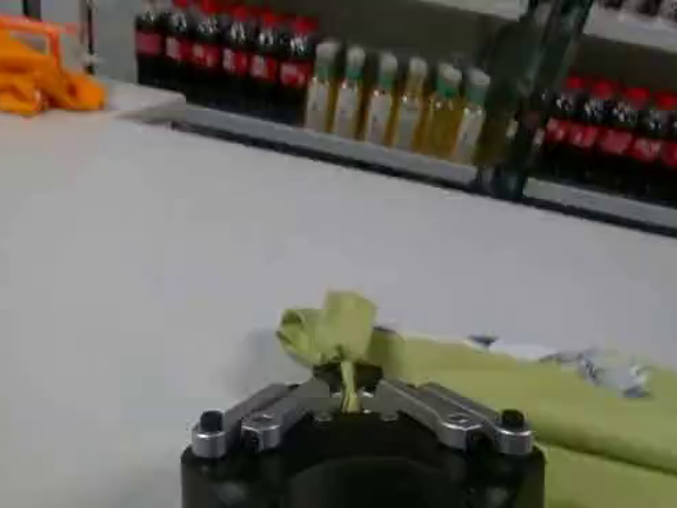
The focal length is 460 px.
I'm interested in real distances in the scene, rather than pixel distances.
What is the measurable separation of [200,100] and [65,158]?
2.325 ft

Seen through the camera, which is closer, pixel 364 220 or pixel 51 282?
pixel 51 282

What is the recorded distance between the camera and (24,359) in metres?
0.201

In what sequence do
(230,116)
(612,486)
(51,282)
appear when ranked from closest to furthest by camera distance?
(612,486) → (51,282) → (230,116)

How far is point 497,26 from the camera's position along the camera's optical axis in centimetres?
119.2

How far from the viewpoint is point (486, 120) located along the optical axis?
1.087 meters

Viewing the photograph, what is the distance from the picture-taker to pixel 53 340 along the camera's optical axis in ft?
0.708

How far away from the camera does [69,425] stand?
0.177 m

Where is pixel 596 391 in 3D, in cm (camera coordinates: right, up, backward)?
(14.9, -7.9, -26.7)

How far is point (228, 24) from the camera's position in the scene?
103.9 centimetres

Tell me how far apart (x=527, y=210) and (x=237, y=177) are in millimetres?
373

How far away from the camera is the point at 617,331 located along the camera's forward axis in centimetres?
35.0

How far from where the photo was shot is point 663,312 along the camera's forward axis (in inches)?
15.81

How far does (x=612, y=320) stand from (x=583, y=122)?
33.60 inches

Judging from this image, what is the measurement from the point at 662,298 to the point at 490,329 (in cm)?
22.8

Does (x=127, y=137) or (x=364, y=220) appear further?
(x=127, y=137)

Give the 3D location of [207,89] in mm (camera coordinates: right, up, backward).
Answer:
(-319, 400, -1095)
